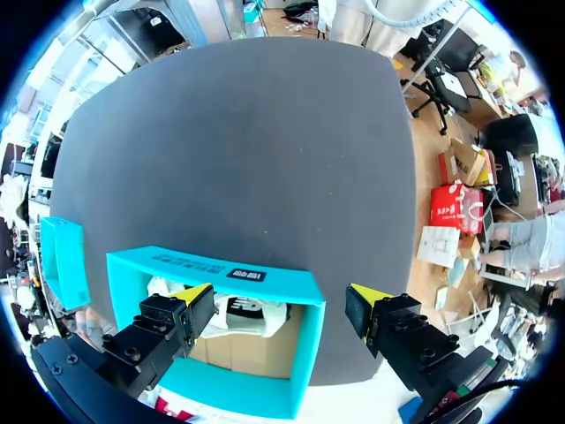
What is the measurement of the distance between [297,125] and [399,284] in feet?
1.353

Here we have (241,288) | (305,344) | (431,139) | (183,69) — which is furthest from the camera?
(431,139)

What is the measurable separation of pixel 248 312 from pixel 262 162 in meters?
0.282

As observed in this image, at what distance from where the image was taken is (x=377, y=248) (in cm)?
34.2

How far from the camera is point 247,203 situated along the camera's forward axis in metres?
0.355

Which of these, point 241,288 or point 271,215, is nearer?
point 241,288

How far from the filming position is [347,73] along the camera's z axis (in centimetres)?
35.8

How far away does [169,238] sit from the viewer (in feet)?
1.177

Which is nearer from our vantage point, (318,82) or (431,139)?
(318,82)

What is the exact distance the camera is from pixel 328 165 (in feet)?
1.153

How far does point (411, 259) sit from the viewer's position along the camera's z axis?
33.8 cm

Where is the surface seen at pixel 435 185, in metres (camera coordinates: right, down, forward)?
(1.205, -0.244, 1.074)

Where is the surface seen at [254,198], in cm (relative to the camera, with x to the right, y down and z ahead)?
(-5.1, -3.4, 35.4)

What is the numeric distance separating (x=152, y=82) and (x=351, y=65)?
0.619 meters

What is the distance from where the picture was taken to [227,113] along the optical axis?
36.4 centimetres

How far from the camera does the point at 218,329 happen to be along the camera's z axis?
0.246m

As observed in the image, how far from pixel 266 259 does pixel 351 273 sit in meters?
0.172

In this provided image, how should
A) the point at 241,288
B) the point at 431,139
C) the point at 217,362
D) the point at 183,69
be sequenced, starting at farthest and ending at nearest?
the point at 431,139 → the point at 183,69 → the point at 217,362 → the point at 241,288

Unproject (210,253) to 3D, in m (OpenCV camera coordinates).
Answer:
(-0.142, 0.076, 0.354)

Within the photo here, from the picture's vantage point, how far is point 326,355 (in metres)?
0.335

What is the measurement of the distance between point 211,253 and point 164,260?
3.94 inches

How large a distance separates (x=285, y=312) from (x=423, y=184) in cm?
138.1

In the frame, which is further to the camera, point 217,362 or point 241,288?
point 217,362
